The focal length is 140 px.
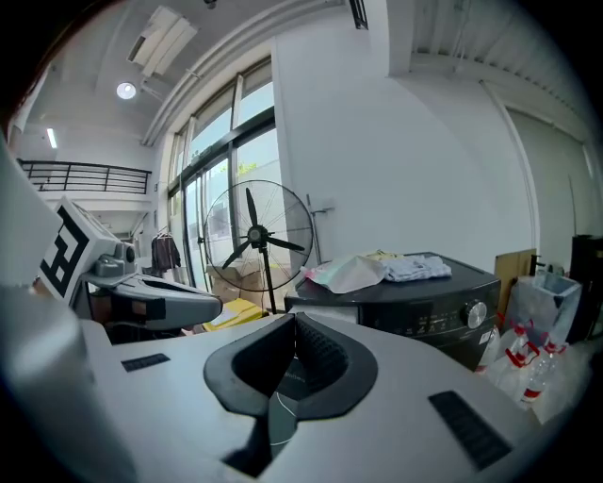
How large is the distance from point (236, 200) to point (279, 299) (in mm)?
1342

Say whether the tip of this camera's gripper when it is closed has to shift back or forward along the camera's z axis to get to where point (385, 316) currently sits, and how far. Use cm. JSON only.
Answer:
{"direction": "forward", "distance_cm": 15.4}

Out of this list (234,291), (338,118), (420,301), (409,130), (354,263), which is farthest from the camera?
(234,291)

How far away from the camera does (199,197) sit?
2088 mm

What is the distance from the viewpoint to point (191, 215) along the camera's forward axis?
2262 mm

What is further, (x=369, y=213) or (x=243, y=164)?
(x=243, y=164)

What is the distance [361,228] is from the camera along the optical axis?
94.0 centimetres

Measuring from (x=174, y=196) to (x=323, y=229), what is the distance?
3.626m

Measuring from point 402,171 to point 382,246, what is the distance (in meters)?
0.544

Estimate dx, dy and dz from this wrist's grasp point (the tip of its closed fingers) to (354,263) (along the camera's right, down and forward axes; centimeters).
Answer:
(15.2, -0.2, 24.9)

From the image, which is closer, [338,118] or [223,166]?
[338,118]

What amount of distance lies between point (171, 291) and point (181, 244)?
10.988 ft

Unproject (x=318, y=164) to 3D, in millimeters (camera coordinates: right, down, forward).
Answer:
(154, -616, 1013)

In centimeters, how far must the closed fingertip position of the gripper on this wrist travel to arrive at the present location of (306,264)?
97.5

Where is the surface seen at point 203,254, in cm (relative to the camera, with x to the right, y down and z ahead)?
(-162.3, 16.8, 214.8)

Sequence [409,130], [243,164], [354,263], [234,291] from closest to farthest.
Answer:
[354,263] < [409,130] < [234,291] < [243,164]

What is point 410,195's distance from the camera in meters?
0.784

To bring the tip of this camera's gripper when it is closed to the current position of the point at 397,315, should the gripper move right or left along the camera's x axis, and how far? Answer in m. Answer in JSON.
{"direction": "right", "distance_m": 0.216}

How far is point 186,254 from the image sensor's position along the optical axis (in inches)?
94.04

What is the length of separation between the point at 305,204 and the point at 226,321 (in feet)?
3.158

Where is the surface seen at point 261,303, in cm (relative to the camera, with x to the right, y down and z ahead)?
(-31.5, 49.5, 112.7)

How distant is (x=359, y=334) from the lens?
7.1cm

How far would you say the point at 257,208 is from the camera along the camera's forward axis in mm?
1031

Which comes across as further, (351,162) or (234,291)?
(234,291)

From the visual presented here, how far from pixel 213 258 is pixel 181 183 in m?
1.808

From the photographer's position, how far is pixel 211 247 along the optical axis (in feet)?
6.793

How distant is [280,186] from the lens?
94.8 cm
